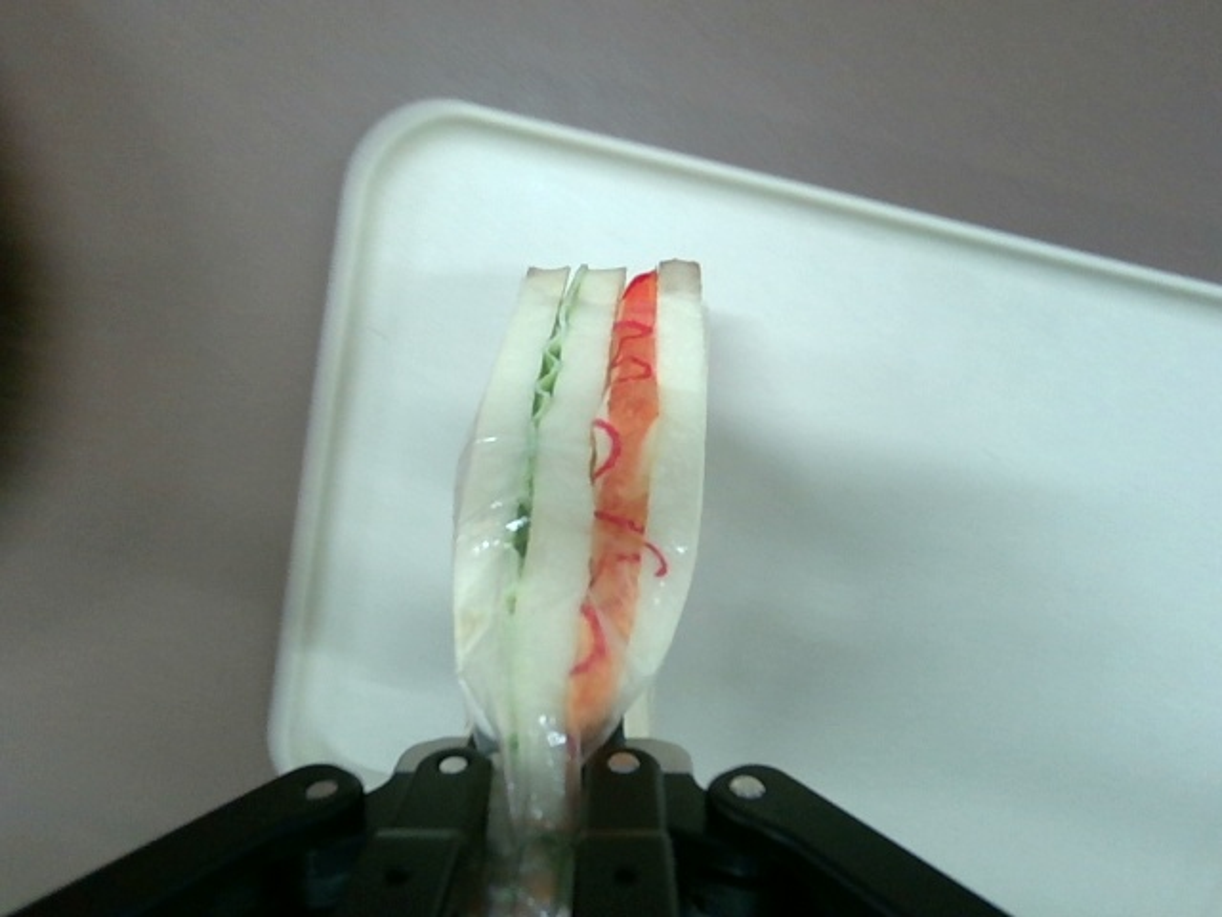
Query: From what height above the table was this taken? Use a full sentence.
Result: The camera is 10.1 inches above the table.
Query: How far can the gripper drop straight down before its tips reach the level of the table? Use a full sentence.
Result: The fingertips are 4.3 inches off the table.
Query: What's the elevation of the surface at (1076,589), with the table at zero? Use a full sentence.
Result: The surface at (1076,589) is 0.0 inches above the table.
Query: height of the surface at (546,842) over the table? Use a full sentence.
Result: Relative to the table, the height of the surface at (546,842) is 6.0 inches.
